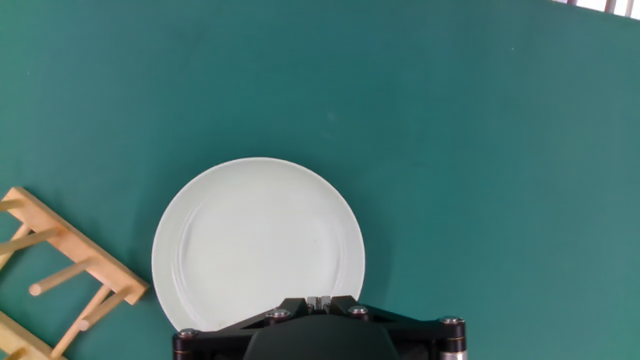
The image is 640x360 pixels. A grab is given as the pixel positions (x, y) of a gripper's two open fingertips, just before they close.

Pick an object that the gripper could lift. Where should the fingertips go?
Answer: [[42, 266], [116, 321]]

